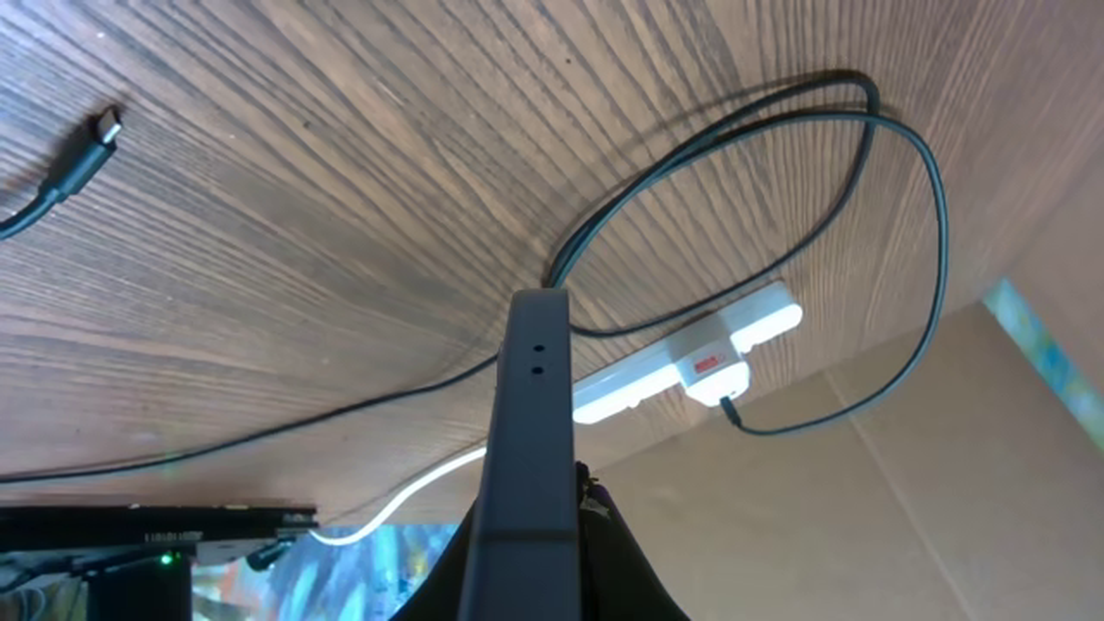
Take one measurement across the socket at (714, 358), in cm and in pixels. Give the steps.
True size ≈ 20.3 cm
Opposite edges: (586, 423), (801, 316)
Apparent size = sqrt((801 - 586)^2 + (423 - 316)^2) = 240 px
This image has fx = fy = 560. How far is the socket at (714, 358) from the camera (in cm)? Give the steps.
Depth = focal length * true size / apparent size = 560 * 20.3 / 240 = 47.4 cm
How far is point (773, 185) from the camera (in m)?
0.31
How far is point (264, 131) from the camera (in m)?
0.18
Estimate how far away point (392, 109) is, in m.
0.19
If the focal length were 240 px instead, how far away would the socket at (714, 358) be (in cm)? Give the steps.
Depth = focal length * true size / apparent size = 240 * 20.3 / 240 = 20.3 cm
